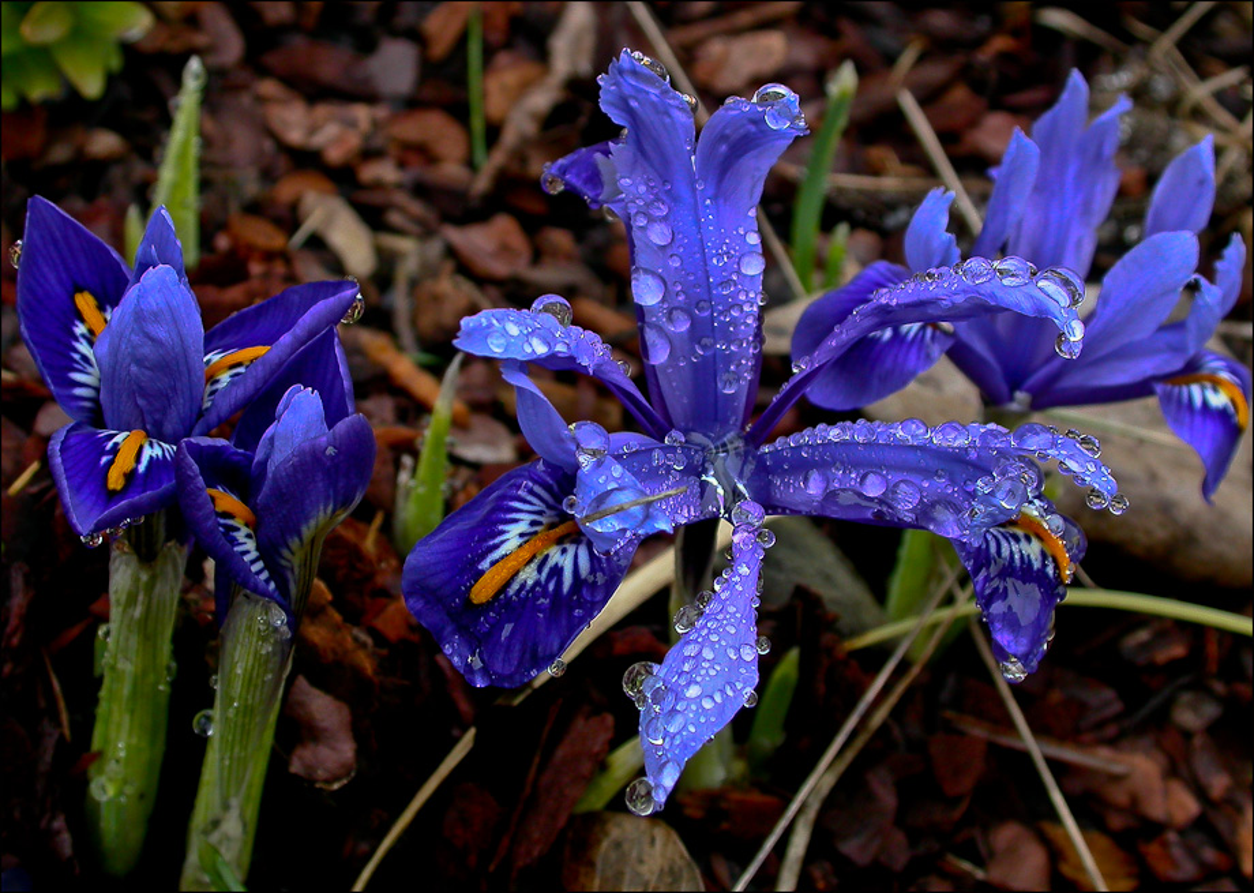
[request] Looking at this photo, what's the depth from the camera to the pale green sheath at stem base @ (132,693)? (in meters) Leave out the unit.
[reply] 0.16
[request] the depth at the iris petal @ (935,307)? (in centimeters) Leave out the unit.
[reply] 15
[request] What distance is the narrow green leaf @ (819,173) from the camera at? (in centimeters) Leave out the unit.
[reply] 23
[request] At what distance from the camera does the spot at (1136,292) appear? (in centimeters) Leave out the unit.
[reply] 17
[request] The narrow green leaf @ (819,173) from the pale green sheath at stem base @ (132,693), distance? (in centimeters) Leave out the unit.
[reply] 12
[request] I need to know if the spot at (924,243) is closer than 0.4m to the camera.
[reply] Yep.
